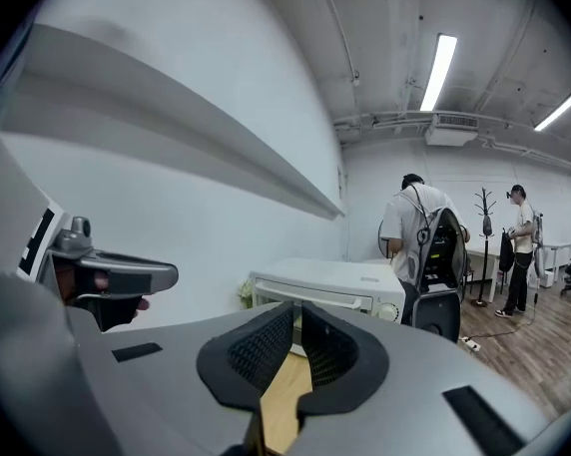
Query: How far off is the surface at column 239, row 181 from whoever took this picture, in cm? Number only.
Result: 64.0
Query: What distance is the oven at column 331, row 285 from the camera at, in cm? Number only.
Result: 33.5
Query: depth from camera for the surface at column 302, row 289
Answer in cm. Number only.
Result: 37.1
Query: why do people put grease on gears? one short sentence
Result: Grease cuts friction and wear between the teeth, so the gears run smoother and last longer.
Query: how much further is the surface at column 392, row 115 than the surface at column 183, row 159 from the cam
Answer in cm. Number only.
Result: 146.7
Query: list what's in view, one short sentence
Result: A gripper with black fingers, a white oven-like appliance, two people, a backpack-style rig, a coat stand, a desk and ceiling lights.
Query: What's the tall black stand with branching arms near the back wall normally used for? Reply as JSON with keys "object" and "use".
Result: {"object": "coat rack", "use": "hanging coats, hats and bags"}
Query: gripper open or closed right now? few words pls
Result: Slightly open
